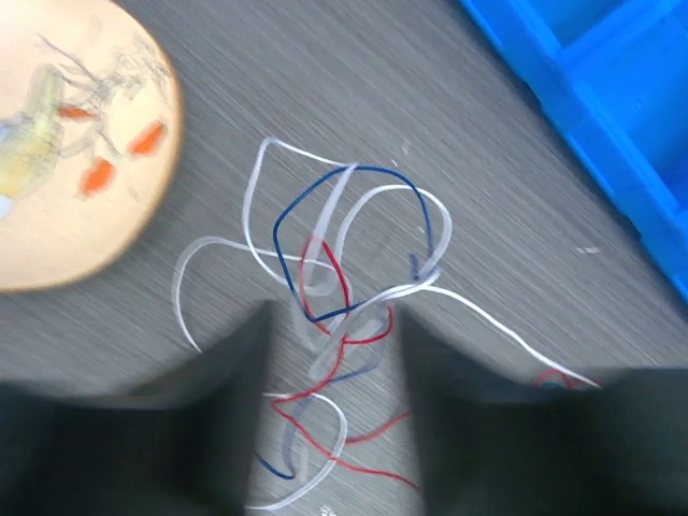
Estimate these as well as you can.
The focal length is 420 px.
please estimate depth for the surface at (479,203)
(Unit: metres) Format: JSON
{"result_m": 0.342}
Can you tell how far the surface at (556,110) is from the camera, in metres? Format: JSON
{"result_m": 0.336}
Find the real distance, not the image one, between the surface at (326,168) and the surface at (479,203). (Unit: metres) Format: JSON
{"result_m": 0.129}
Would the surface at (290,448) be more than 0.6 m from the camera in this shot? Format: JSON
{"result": false}
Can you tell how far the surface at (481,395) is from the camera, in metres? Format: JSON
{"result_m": 0.104}
